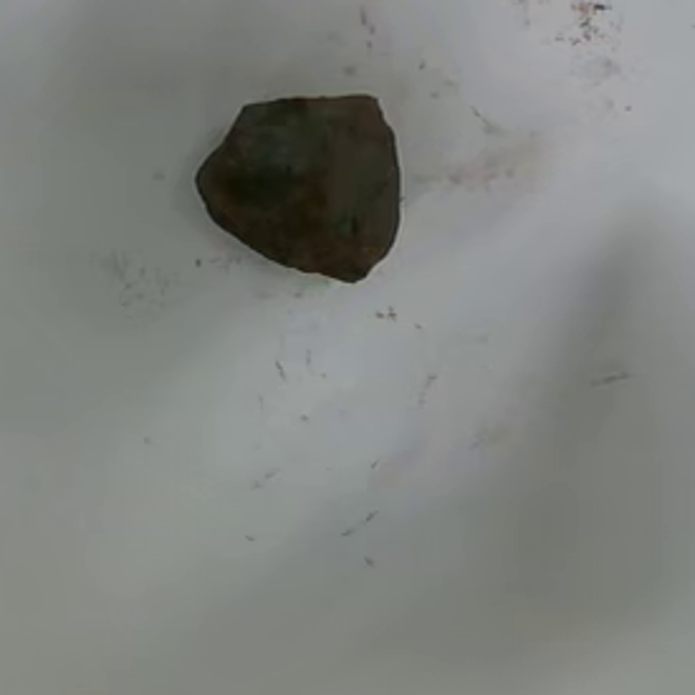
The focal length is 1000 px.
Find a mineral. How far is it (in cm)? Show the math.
Position in the image: (299, 180)
Edge pixels: (198, 188), (400, 188)
Size in the image = 400 - 198 = 202 px
Actual size: about 2.6 cm
Depth = focal length * actual size / size in the image = 1000 * 2.6 / 202 = 12.9 cm
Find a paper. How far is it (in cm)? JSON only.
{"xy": [269, 625], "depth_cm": 17.7}
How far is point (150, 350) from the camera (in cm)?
15.0
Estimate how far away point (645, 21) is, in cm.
12.7
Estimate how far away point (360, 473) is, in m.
0.161
